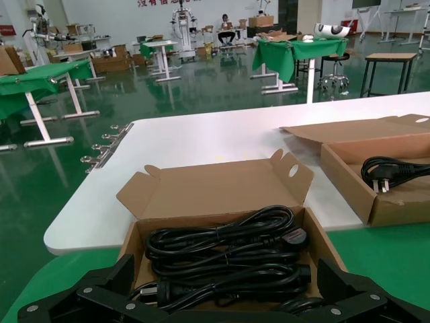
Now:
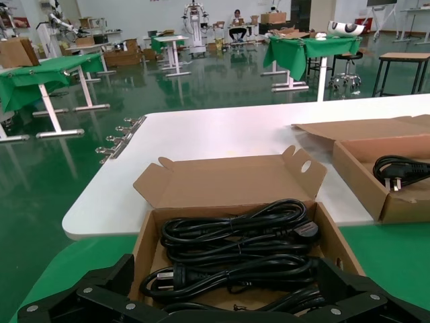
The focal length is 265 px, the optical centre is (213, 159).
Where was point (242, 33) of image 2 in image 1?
[231, 37]
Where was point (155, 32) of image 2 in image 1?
[144, 38]
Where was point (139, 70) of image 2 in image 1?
[129, 76]
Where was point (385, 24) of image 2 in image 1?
[371, 25]
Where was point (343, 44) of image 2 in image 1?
[330, 45]
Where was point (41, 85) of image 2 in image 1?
[28, 94]
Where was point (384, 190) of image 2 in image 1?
[372, 193]
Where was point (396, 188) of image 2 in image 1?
[384, 190]
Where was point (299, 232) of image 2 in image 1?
[288, 239]
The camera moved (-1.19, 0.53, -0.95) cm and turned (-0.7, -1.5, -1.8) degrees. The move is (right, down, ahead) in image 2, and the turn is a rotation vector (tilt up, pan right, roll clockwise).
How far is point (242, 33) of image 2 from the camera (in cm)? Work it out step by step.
Match in image 1: (231, 37)
Lens distortion: small
Corrected for the turn = (231, 37) rotated by (0.7, 1.5, 1.8) degrees = (242, 34)
Shift in y = 34 − 33 = 1 px, too small to triangulate
Depth by eye ≈ 580.6 cm
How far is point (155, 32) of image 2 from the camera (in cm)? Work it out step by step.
Match in image 1: (144, 38)
Lens distortion: small
Corrected for the turn = (144, 38) rotated by (0.7, 1.5, 1.8) degrees = (155, 33)
Shift in y = 33 − 32 = 1 px, too small to triangulate
Depth by eye ≈ 597.6 cm
